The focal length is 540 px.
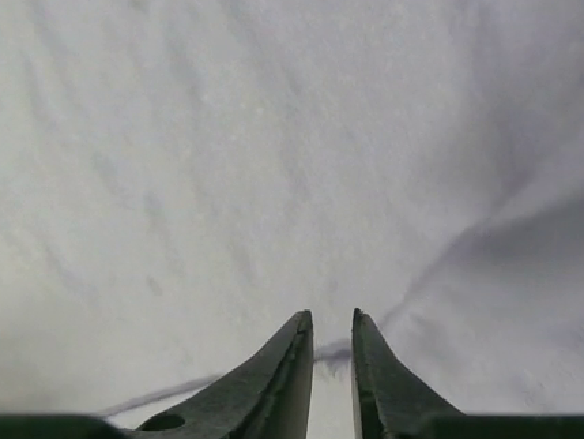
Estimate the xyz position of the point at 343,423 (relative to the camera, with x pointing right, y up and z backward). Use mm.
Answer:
(24, -93, -238)

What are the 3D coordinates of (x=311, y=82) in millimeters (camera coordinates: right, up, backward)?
(7, 48, -192)

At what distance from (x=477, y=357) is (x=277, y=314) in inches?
3.54

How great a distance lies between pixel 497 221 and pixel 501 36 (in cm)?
5.6

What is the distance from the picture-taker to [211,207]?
23.9 centimetres

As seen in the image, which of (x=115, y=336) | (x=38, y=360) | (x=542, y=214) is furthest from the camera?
(x=38, y=360)

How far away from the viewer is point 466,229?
17.6 centimetres

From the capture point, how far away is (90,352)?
33.7cm

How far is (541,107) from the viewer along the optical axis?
0.15 m

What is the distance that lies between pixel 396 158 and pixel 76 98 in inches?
6.38

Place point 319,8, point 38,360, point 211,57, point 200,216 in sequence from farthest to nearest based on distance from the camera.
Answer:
point 38,360
point 200,216
point 211,57
point 319,8

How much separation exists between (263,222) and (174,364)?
0.12 m

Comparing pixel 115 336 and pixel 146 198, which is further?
pixel 115 336

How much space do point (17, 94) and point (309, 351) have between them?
0.752 feet

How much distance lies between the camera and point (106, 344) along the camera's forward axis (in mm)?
324

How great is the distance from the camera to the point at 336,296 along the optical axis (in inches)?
8.52

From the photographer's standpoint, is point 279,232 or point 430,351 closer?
point 430,351

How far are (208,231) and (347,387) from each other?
0.09m

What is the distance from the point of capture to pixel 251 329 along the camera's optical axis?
251 millimetres

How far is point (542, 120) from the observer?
0.501 feet

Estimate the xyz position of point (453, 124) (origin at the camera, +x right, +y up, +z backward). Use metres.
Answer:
(0.051, 0.030, -0.168)

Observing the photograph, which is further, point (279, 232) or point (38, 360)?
point (38, 360)

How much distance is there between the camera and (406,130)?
17.8cm
